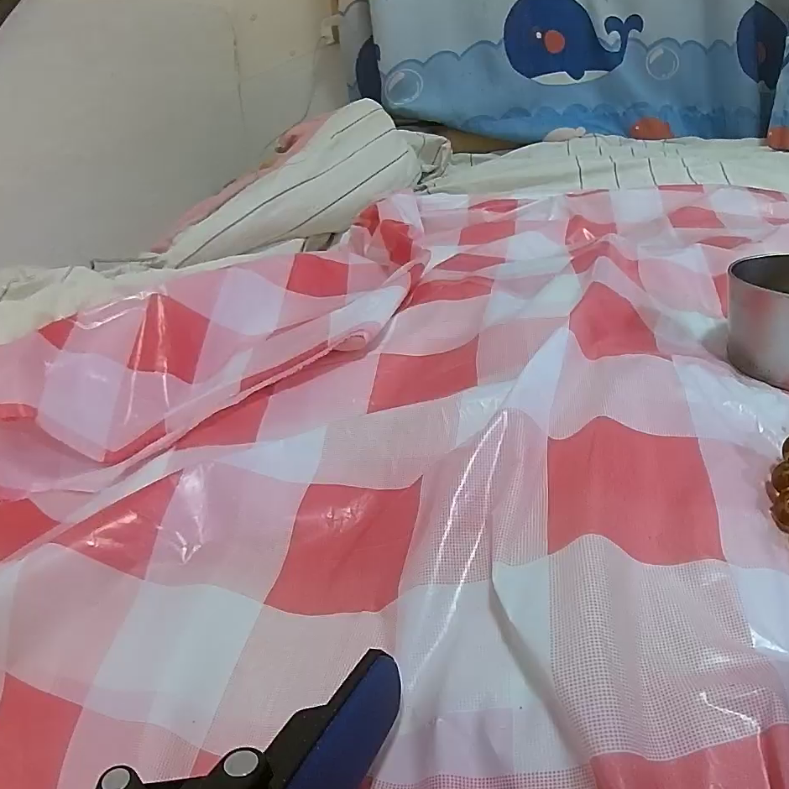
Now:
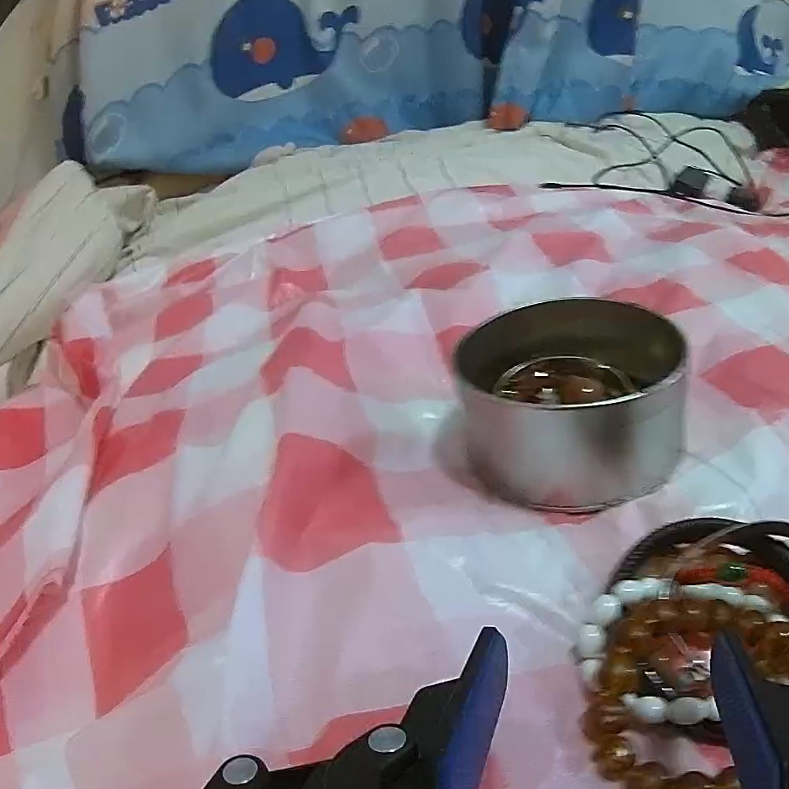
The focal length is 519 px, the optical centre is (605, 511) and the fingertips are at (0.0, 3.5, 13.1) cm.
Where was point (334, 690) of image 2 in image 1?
[600, 408]
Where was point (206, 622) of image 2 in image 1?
[497, 375]
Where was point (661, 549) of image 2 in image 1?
out of view
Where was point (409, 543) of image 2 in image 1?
[675, 362]
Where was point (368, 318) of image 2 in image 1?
[659, 253]
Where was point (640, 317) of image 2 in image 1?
out of view
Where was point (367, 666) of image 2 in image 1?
[628, 403]
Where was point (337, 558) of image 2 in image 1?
[618, 355]
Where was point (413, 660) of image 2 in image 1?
[663, 412]
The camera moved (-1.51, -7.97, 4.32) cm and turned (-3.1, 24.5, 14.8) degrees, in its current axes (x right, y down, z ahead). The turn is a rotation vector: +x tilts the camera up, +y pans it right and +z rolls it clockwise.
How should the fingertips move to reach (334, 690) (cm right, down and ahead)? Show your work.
Match in image 1: (600, 408)
Lens distortion: too large to triangulate
Estimated depth ≈ 11.8 cm
Right of the camera ≈ -7.2 cm
Down from the camera ≈ 4.7 cm
From the fingertips = (right, down, depth) − fingertips = (-7.2, 4.7, 11.8) − (0.0, 3.5, 13.1) = (-7.2, 1.2, -1.3) cm
Between the fingers? no
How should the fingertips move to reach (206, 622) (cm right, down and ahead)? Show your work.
Match in image 1: (497, 375)
Lens distortion: too large to triangulate
Estimated depth ≈ 12.8 cm
Right of the camera ≈ -12.9 cm
Down from the camera ≈ 3.6 cm
From the fingertips = (right, down, depth) − fingertips = (-12.9, 3.6, 12.8) − (0.0, 3.5, 13.1) = (-12.9, 0.1, -0.3) cm
Between the fingers? no
